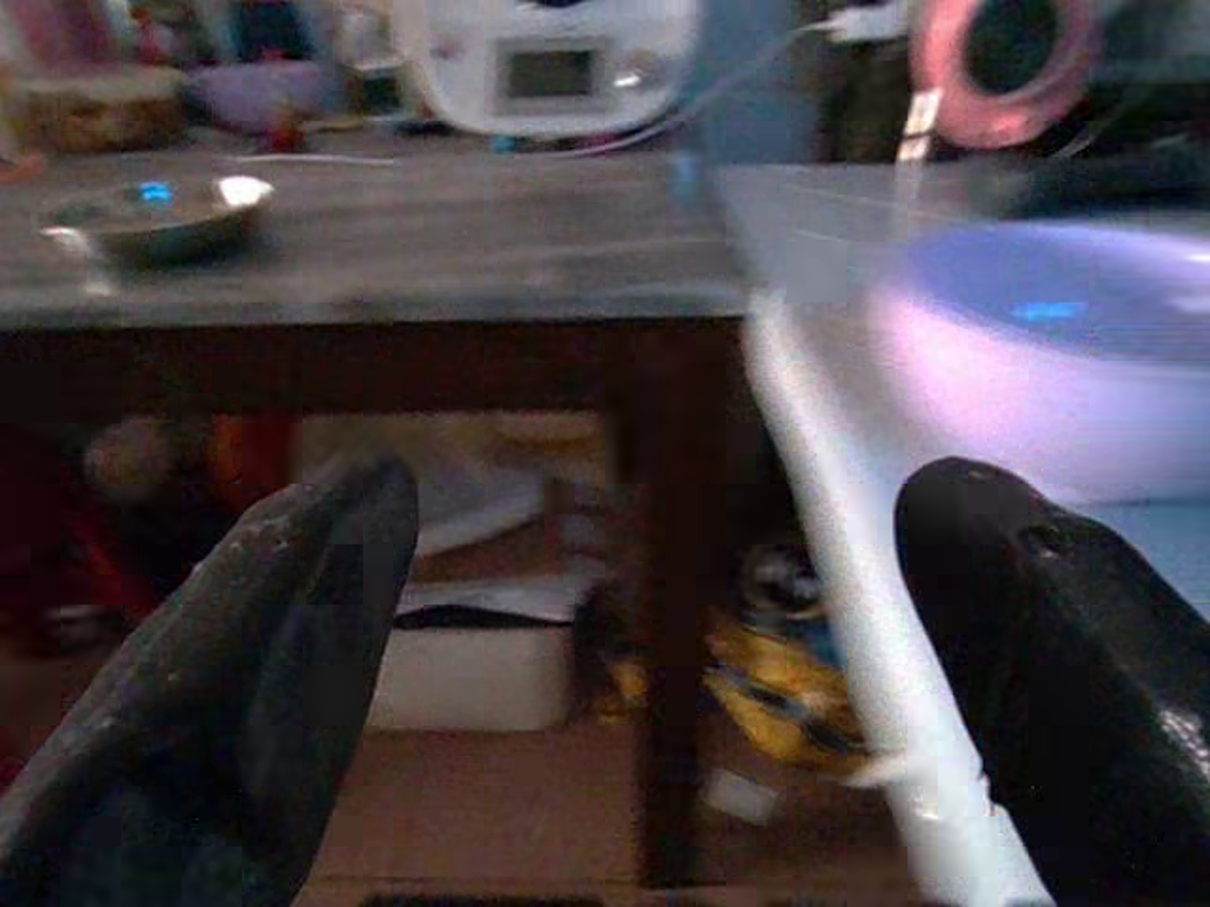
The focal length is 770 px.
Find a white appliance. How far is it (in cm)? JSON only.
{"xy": [505, 67], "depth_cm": 74.1}
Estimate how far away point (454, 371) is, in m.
0.47
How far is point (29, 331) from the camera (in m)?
0.44
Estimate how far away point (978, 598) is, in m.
0.08
